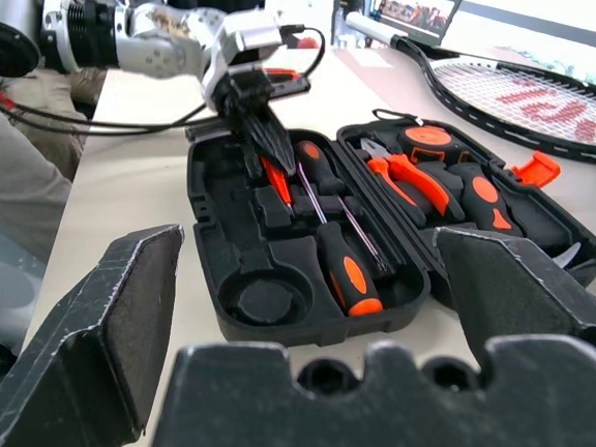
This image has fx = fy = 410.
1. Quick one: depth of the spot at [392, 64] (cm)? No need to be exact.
72
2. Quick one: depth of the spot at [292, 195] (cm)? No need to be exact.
34
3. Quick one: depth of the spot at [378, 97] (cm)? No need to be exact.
59
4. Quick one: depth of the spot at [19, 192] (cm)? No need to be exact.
72
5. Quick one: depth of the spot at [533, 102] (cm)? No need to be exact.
60
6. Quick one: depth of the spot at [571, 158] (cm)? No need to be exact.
48
